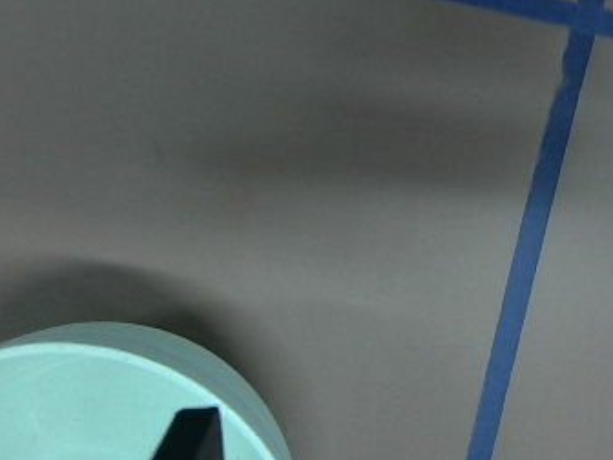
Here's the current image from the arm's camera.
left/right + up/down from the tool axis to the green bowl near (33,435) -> left 0.154 meters and down 0.078 meters
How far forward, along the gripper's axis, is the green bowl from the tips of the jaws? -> 0.149 meters
